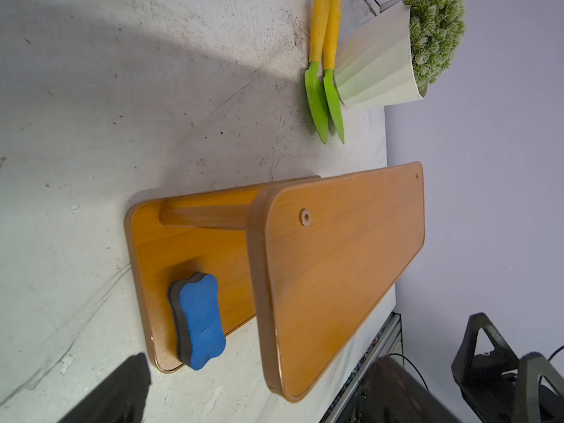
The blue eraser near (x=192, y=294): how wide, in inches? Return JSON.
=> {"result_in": 1.5}
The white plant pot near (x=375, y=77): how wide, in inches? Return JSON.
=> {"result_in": 4.4}
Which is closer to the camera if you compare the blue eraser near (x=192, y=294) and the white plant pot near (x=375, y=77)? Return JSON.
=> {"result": "blue eraser"}
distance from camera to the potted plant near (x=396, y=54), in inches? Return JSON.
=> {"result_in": 14.7}
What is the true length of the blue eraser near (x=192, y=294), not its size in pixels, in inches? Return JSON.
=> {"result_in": 2.8}
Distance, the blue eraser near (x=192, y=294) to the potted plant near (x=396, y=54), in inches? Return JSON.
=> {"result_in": 15.8}
